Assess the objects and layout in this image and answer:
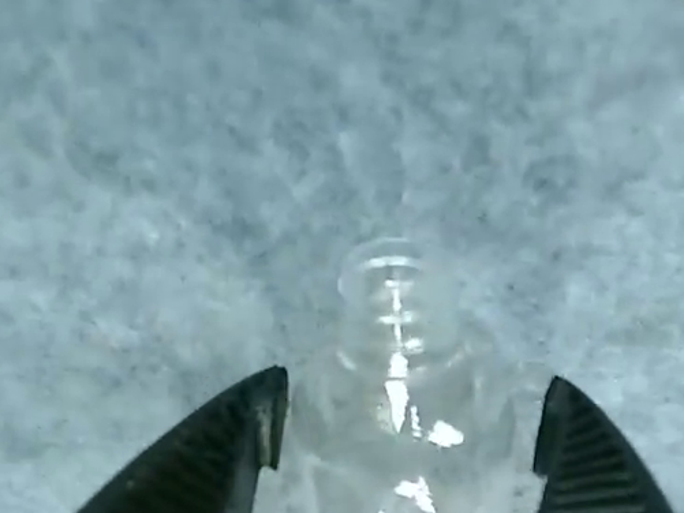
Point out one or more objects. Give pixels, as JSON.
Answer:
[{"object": "clear bottle", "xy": [395, 307]}]

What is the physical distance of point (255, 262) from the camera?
129 mm

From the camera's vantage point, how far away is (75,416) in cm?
15.8

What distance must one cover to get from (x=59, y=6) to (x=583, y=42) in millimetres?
91

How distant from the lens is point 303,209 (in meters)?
0.12

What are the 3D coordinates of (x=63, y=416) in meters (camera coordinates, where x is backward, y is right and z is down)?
(-0.158, -0.072, 0.041)

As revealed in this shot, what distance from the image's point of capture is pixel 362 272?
0.416 ft

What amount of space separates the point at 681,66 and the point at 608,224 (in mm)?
29

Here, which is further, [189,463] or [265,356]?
[265,356]

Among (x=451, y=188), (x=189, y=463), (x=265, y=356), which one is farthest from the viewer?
(x=265, y=356)

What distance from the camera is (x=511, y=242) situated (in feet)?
0.39

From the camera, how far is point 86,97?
4.66 inches

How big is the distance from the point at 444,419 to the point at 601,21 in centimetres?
8.2

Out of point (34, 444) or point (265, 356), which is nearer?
point (265, 356)

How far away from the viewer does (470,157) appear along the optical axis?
0.372 ft

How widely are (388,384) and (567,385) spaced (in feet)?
0.12

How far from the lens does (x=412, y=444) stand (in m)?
0.14

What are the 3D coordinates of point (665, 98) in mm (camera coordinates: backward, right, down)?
(-104, 54, -26)
